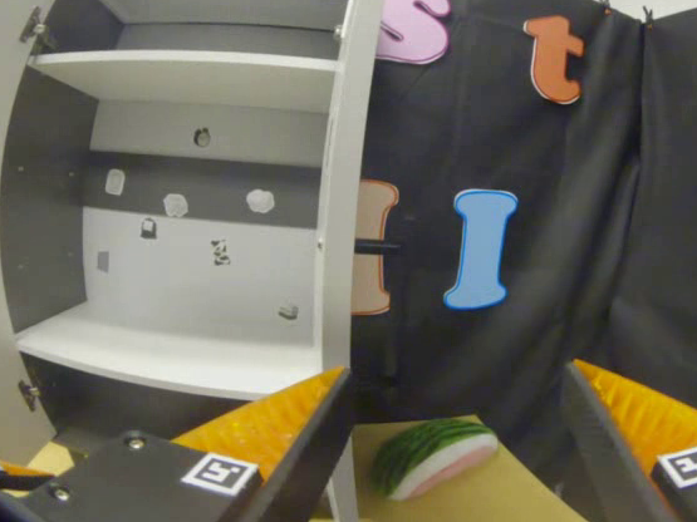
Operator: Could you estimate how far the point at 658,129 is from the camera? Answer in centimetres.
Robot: about 72.7 cm
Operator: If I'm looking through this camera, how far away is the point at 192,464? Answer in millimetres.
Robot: about 86 mm
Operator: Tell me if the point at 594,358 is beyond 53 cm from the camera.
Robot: yes
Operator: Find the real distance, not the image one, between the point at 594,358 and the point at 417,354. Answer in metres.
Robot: about 0.533 m
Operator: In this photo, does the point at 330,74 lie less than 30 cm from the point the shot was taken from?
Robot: no
